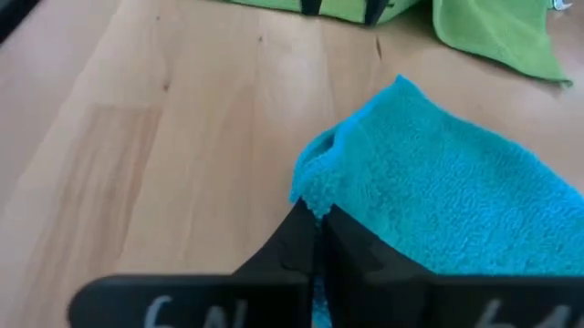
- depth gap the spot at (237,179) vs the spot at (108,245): 2.6 cm.
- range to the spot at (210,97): 16.3 cm.
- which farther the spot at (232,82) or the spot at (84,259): The spot at (232,82).
